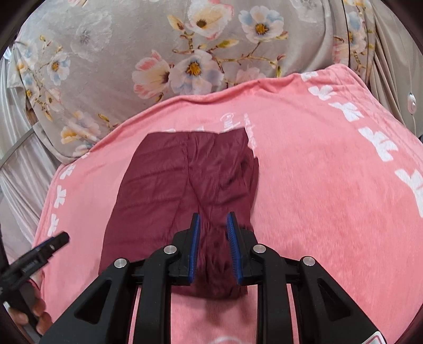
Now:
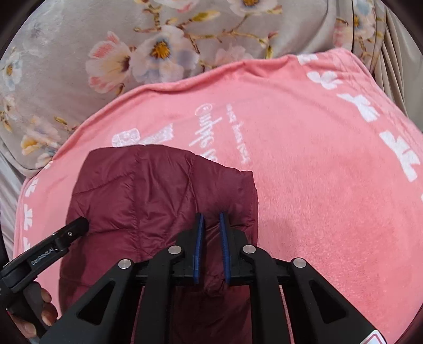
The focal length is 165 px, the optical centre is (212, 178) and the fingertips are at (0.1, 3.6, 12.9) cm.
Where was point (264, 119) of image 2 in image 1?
[269, 122]
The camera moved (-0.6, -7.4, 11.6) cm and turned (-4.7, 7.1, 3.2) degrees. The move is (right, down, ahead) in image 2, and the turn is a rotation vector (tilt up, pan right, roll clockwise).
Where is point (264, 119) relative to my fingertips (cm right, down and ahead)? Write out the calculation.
In image 1: (269, 122)
Lens distortion: too large to triangulate
Estimated depth ≈ 27.8 cm
Right of the camera ≈ 9.6 cm
Down from the camera ≈ -10.8 cm
From the fingertips = (right, down, depth) − fingertips = (9.6, -10.8, 27.8) − (0.1, 3.6, 12.9) = (9.5, -14.4, 14.9) cm
Is that point where the fingertips would close? no
